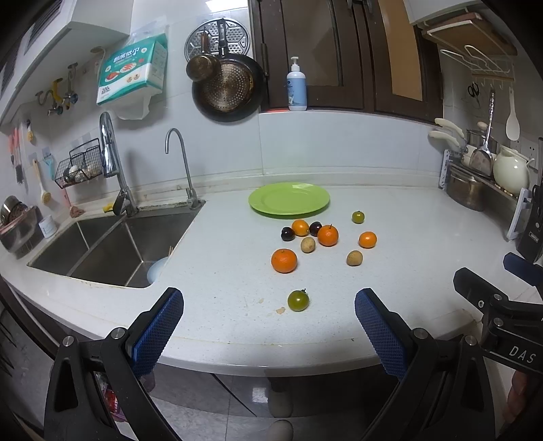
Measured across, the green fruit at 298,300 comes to 0.029m.
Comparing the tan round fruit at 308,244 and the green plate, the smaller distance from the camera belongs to the tan round fruit.
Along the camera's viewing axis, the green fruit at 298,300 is 0.262m out.
